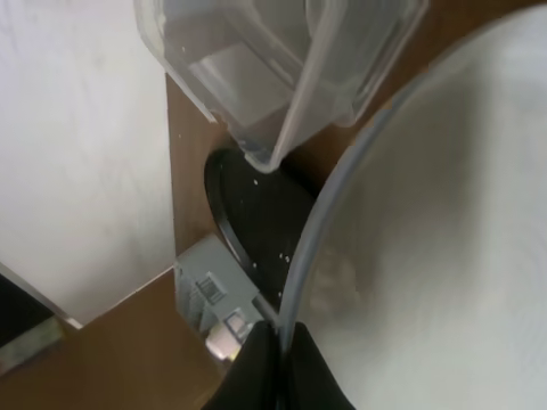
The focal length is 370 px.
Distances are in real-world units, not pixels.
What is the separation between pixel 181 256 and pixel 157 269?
536 mm

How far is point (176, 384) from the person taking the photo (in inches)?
45.20

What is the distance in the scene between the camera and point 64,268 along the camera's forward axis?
85.3 centimetres

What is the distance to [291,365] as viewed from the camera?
7.0 cm

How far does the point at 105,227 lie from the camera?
2.730 ft

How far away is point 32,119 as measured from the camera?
49.3 cm

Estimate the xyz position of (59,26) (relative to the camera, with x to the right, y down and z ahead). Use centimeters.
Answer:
(-24.5, -20.5, 42.3)

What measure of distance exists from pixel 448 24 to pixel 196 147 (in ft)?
1.609

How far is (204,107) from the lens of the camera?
0.312 metres

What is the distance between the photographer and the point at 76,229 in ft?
2.508

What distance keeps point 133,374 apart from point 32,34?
3.384ft

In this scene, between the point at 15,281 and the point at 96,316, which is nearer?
the point at 15,281

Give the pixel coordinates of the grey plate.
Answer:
(487,228)

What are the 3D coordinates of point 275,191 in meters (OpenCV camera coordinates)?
(0.003, -0.018, 0.513)

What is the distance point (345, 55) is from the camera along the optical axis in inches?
11.73

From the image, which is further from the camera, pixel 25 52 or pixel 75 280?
pixel 75 280

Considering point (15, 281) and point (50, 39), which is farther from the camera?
point (15, 281)

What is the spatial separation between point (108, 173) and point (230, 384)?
0.706 meters
